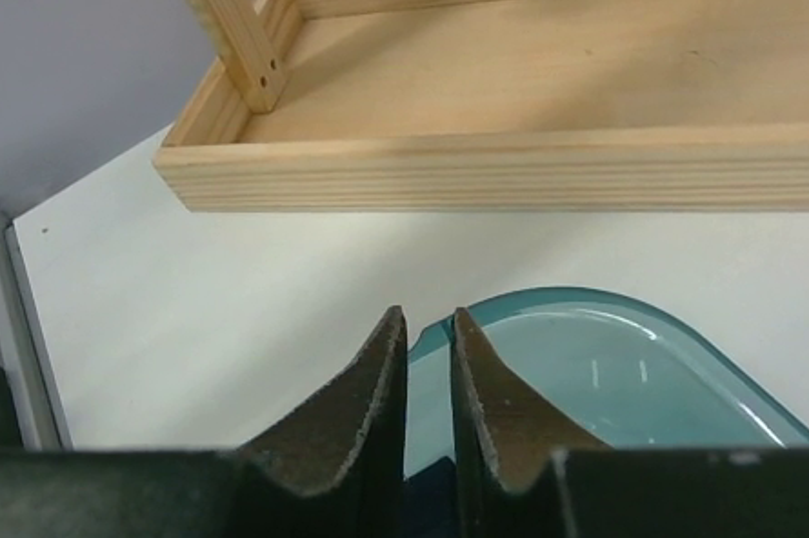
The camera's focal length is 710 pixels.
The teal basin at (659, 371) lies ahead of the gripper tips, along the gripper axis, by 5.2cm.
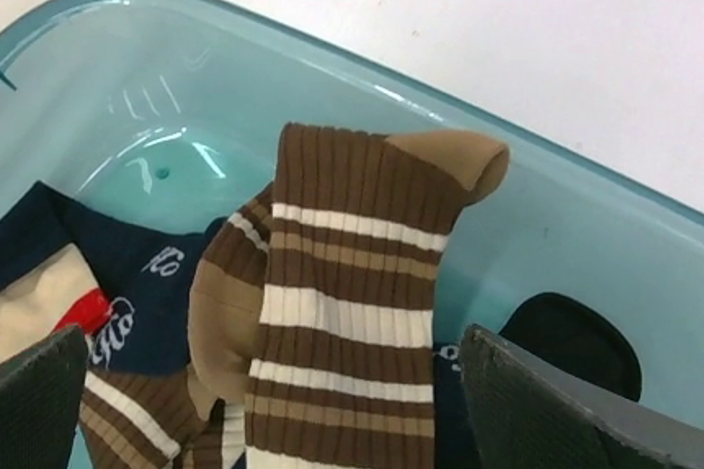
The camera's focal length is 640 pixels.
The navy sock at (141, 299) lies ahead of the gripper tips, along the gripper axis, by 9.2cm.
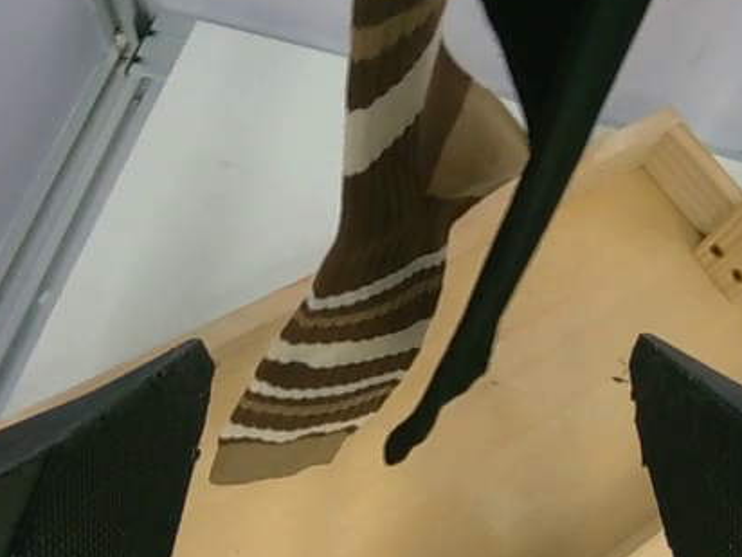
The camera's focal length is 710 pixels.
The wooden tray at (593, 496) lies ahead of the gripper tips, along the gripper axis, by 8.2cm.
